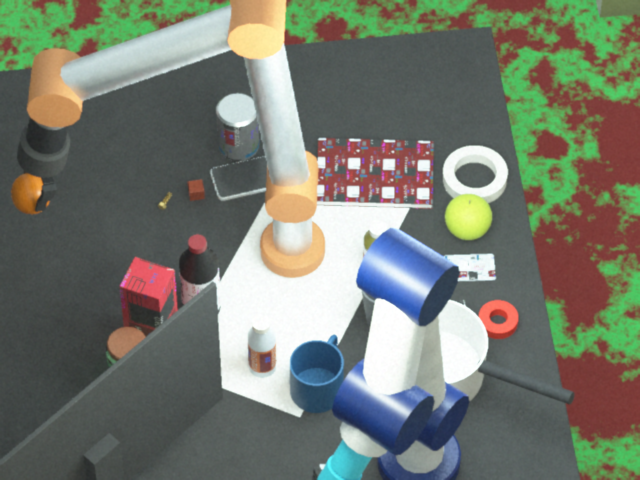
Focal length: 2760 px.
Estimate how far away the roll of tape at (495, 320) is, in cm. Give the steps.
Actual size ≈ 6.1 cm
Endpoints: (481, 320), (517, 320)
Size in the image = 517 − 481 = 36 px
Distance = focal length × actual size / size in the image = 2760 × 6.1 / 36 = 467.7 cm
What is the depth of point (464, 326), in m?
4.669
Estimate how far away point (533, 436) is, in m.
4.595
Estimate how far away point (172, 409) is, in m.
4.402
